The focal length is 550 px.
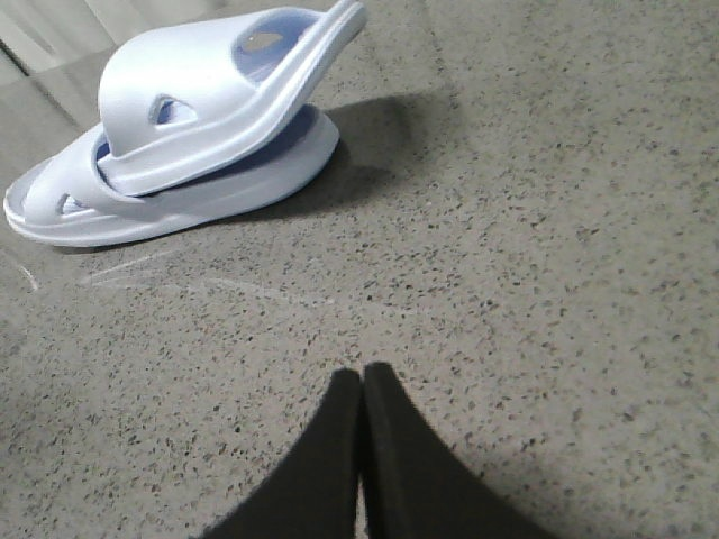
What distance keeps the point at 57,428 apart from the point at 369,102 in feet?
0.802

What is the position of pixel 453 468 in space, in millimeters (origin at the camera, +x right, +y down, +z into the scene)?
(12, 29, 75)

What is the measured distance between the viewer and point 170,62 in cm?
25.1

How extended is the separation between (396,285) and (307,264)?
5.3cm

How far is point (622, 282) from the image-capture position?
0.606 feet

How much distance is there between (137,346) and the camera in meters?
0.271

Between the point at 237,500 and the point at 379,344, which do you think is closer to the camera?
the point at 237,500

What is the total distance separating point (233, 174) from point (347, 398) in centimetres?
21.5

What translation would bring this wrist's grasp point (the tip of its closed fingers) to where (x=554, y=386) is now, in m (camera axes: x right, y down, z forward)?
(0.058, 0.008, 0.053)

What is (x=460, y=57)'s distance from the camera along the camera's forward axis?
33.6 centimetres

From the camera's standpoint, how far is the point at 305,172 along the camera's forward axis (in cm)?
29.1

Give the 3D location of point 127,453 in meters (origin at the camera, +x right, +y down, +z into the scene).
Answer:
(-0.096, 0.079, 0.225)

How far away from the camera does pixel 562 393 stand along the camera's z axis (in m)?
0.167

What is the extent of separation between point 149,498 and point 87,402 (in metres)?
0.076

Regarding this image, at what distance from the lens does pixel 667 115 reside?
0.230 m

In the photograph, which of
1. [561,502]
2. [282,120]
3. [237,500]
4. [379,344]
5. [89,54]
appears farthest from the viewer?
[89,54]

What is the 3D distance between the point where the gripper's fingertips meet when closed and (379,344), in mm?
92

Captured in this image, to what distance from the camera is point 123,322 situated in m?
0.291

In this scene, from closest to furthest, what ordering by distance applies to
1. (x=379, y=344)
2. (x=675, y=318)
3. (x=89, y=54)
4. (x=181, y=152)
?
(x=675, y=318) → (x=379, y=344) → (x=181, y=152) → (x=89, y=54)

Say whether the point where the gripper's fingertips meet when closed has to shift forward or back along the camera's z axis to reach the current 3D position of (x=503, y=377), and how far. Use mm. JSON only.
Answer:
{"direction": "forward", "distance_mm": 62}

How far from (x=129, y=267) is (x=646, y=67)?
0.964 ft

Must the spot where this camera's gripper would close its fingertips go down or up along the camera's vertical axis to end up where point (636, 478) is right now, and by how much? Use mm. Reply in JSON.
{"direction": "down", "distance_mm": 25}

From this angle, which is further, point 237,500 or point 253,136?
point 253,136

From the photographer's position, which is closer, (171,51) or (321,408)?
(321,408)

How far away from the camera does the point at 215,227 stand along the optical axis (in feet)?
1.046

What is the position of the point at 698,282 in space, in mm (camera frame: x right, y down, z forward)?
(105, 8, 174)
